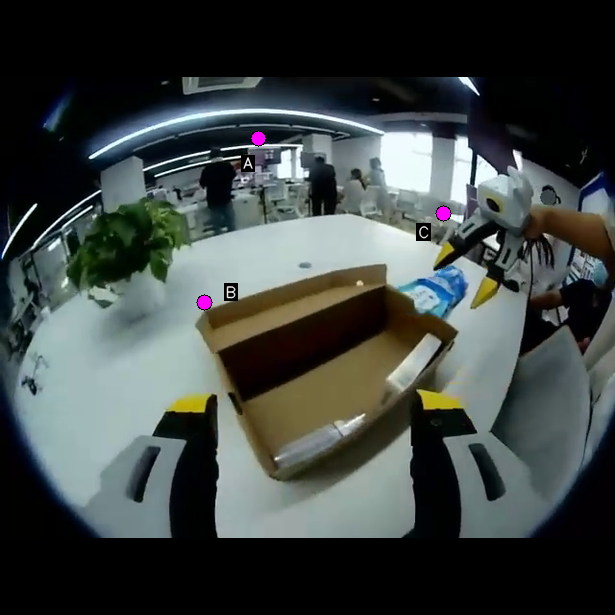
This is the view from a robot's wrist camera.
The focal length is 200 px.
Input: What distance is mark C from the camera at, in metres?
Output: I'd say 3.53 metres.
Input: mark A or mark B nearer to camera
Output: Looks like mark B.
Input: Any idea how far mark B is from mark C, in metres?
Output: Looks like 4.86 metres.
